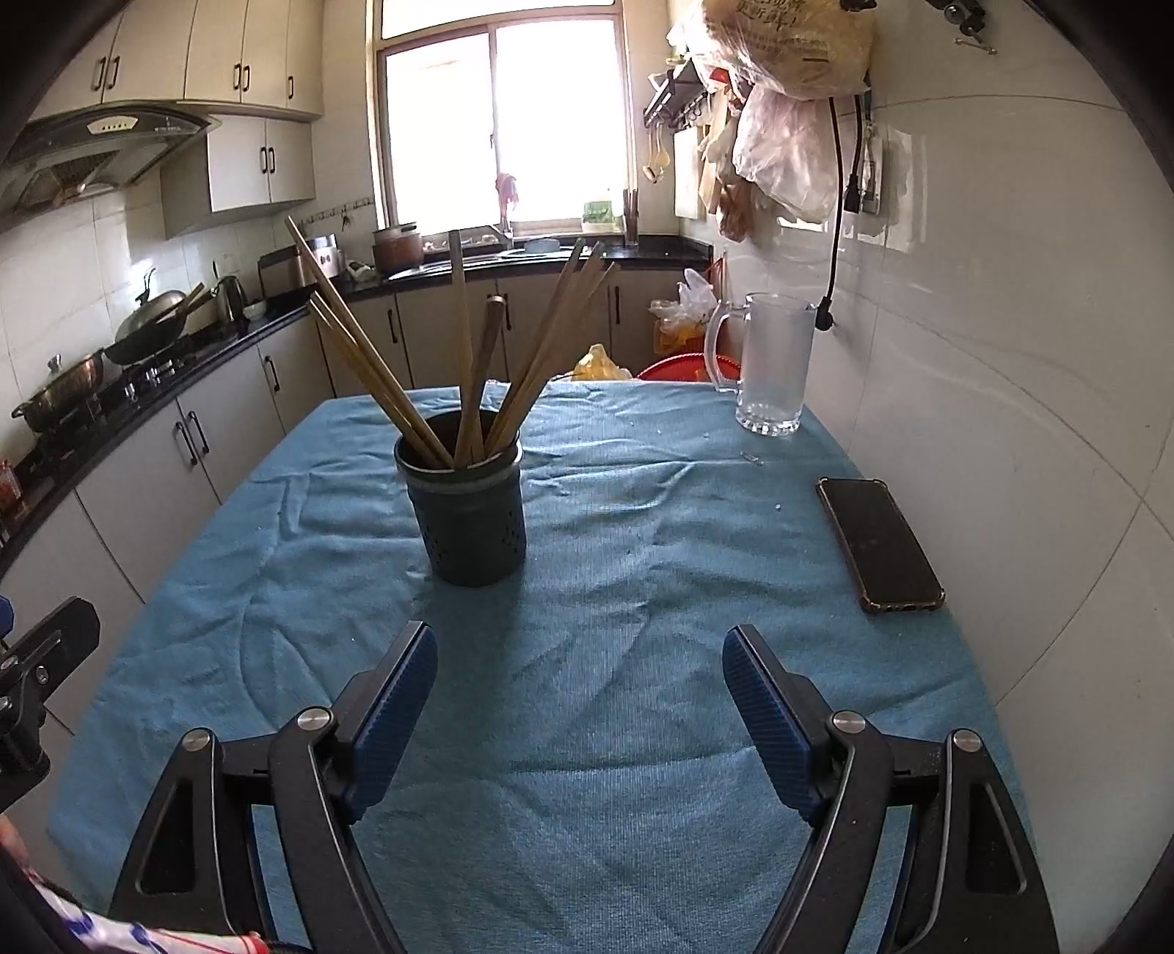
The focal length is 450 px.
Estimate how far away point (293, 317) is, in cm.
124.7
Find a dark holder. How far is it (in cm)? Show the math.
Location: (470, 521)
Edges: (415, 513), (522, 507)
Apparent size = √((522 − 415)² + (513 − 507)²) = 107 px
Actual size ≈ 7.1 cm
Depth = focal length × actual size / apparent size = 450 × 7.1 / 107 = 29.9 cm
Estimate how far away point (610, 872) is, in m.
0.157
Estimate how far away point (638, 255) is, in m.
1.326
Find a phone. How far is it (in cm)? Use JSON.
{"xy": [890, 568], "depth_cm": 28.9}
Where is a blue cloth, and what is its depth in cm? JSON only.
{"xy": [580, 793], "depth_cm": 19.3}
